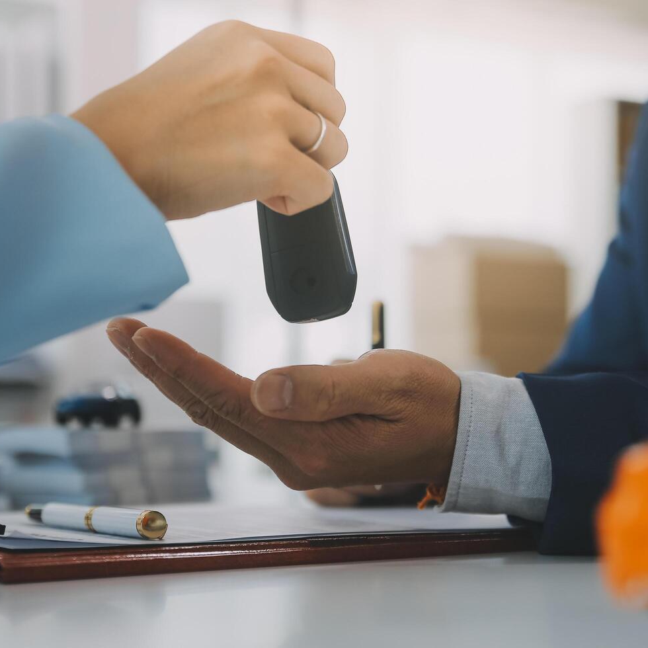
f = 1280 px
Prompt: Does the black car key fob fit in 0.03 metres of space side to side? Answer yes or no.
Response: No.

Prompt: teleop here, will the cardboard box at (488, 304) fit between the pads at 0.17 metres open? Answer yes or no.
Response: No.

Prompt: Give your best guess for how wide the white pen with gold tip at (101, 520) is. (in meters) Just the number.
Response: 0.013

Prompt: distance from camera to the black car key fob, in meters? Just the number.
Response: 0.684

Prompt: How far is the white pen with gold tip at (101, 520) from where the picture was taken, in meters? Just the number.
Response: 0.615

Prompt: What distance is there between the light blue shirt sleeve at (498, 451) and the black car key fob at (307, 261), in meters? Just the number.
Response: 0.143

